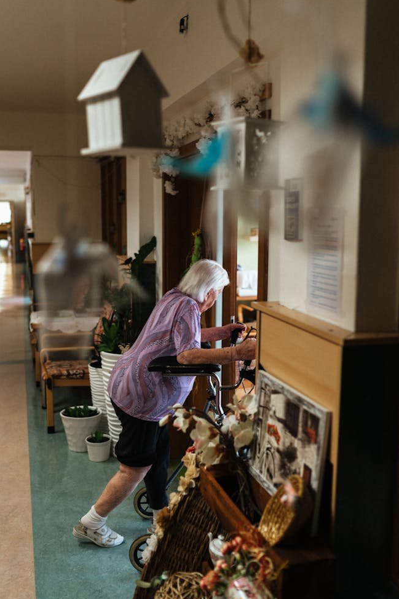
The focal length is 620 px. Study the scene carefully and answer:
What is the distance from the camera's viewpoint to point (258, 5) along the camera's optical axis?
242 centimetres

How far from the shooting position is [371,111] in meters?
0.94

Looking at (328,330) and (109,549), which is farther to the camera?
(109,549)

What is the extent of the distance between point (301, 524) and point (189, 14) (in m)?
2.77

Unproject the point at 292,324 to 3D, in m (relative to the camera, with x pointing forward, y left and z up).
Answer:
(1.74, -0.26, -0.07)

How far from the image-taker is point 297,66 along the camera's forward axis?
70.1 inches

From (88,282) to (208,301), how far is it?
1.83 metres

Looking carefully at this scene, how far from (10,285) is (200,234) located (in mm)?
11284

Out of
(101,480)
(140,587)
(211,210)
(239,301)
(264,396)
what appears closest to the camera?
(264,396)

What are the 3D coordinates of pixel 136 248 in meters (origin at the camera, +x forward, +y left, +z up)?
(5.00, 0.51, 0.41)

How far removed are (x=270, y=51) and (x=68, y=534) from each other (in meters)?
2.49

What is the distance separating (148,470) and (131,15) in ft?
7.83

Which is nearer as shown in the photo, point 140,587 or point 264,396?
point 264,396

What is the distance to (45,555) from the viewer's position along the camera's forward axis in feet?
9.69

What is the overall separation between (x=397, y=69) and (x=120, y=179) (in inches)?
200

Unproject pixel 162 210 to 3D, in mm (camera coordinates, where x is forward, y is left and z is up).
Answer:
(4328, 258, 625)

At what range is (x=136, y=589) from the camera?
231 cm

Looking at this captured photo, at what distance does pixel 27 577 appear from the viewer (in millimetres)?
2772

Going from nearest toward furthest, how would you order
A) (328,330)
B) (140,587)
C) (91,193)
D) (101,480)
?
(91,193) → (328,330) → (140,587) → (101,480)

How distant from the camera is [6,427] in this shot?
4.78 m

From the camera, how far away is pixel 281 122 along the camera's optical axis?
4.23 ft

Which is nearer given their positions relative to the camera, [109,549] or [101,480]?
[109,549]

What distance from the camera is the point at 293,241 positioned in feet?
5.84
